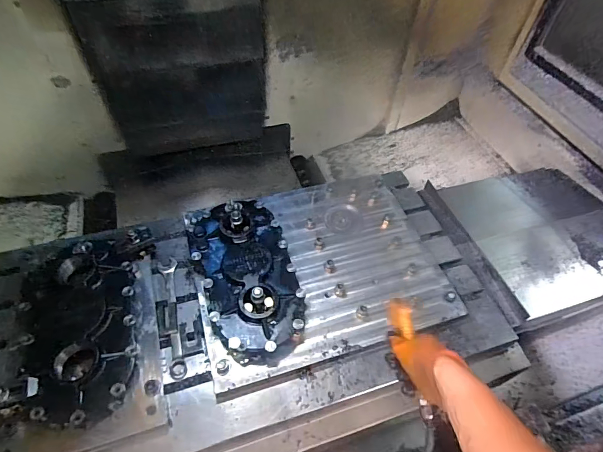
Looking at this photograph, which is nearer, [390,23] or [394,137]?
[390,23]

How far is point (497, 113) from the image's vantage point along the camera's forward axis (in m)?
1.88

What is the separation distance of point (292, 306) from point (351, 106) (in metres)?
1.37

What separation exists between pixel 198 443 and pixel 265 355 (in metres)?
0.21

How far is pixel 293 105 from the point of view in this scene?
179.4 centimetres

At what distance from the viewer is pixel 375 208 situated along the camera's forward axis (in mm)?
1116

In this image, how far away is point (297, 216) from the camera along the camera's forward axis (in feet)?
3.38

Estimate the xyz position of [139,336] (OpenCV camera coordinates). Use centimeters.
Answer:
(-35.1, 23.9, 82.3)

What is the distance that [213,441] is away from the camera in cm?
76.0

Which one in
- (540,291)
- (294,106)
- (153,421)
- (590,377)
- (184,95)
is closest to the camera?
(153,421)

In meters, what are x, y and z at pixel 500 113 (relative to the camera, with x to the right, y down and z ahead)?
(0.976, -0.551, 1.857)

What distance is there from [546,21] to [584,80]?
0.30 meters

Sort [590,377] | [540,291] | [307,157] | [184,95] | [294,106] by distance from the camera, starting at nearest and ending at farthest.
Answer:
[540,291] < [590,377] < [184,95] < [294,106] < [307,157]

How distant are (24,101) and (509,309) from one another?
202.5 cm

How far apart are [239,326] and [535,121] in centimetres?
161.8

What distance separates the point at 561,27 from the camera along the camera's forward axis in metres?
1.48

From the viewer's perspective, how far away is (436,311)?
854 mm

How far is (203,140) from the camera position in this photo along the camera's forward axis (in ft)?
5.54

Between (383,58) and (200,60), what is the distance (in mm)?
820

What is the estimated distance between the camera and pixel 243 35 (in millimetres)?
1492

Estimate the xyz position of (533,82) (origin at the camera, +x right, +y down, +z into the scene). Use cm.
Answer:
(99.7, -61.7, 163.4)

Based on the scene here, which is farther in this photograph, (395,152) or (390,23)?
(395,152)

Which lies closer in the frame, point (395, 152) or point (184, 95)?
point (184, 95)
